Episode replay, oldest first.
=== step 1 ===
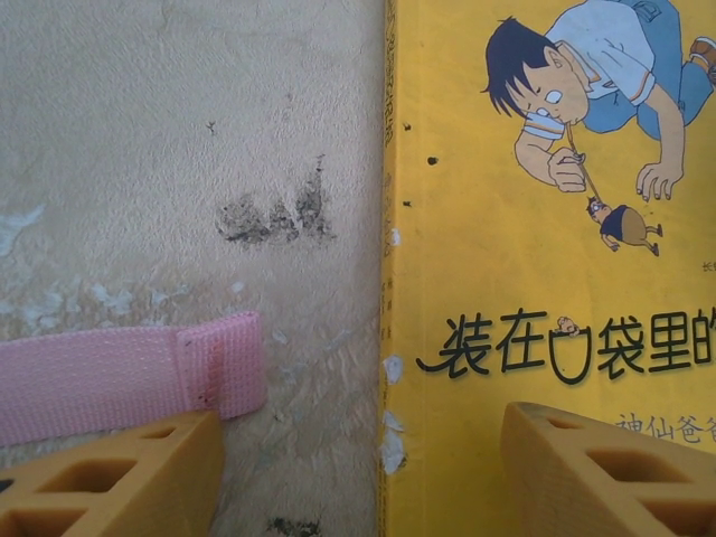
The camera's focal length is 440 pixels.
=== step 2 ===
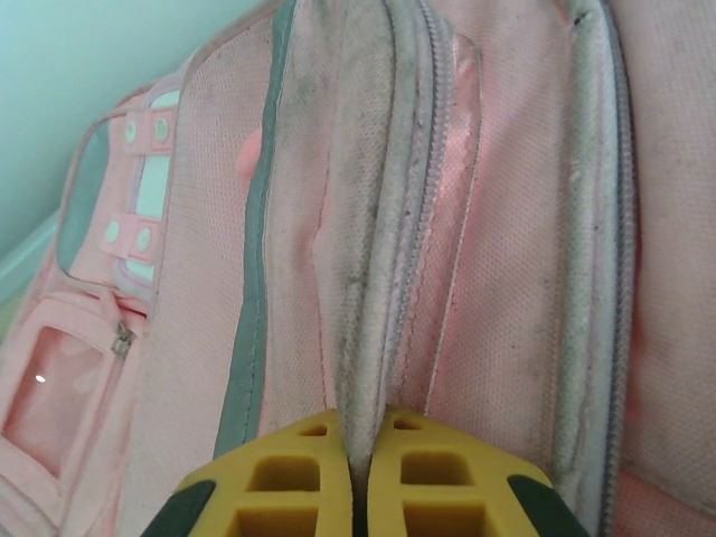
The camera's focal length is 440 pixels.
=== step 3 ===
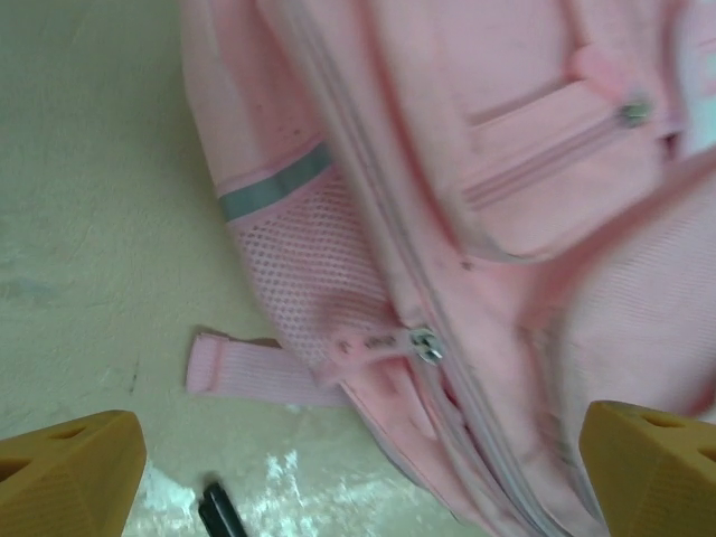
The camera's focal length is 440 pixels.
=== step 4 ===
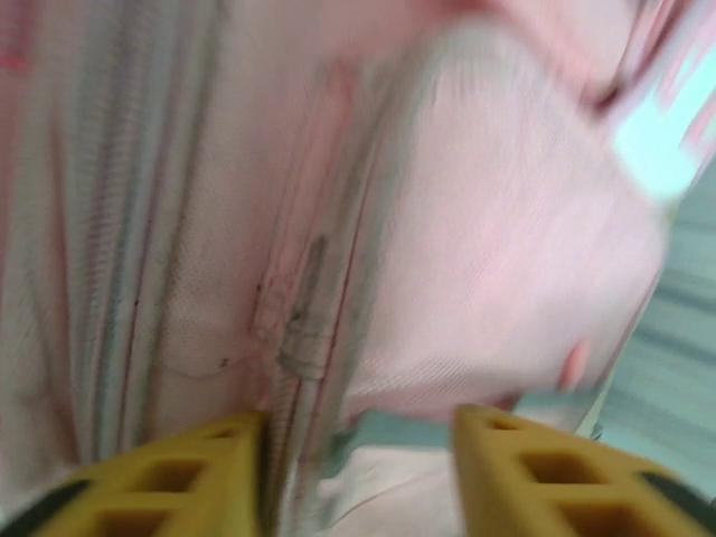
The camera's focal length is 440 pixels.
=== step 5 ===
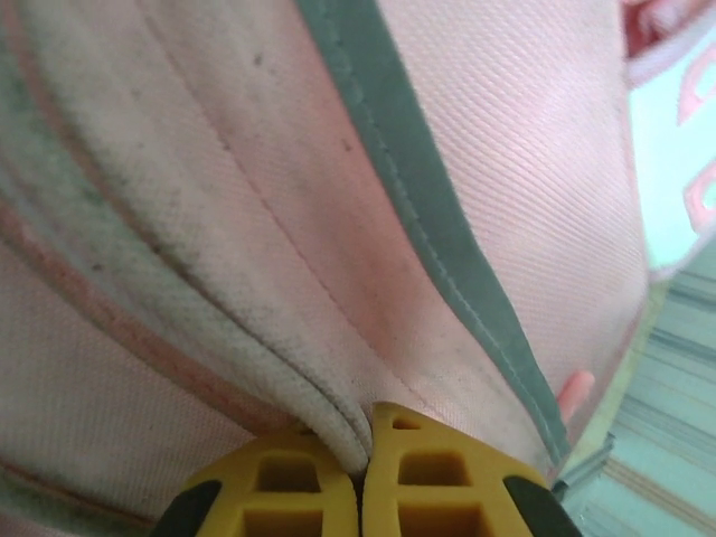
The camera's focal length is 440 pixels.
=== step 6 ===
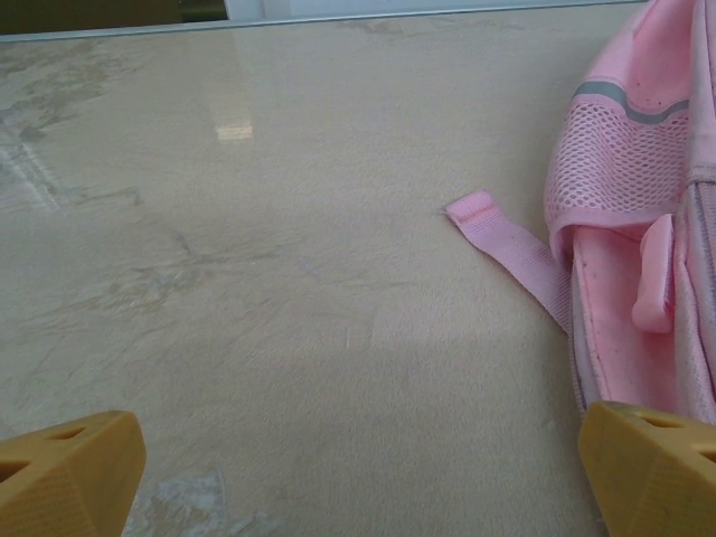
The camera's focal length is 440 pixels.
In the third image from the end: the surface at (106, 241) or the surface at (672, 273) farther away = The surface at (672, 273)
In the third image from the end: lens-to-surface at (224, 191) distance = 85 mm
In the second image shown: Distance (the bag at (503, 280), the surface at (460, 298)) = 11 mm
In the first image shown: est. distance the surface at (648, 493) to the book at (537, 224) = 74 mm
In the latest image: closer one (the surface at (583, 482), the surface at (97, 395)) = The surface at (583, 482)
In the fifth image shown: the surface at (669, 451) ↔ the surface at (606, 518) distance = 155 mm
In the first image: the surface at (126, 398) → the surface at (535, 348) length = 96 mm
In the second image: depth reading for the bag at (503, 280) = 97 mm
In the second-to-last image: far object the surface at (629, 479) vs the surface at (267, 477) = The surface at (629, 479)
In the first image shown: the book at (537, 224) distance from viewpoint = 118 mm
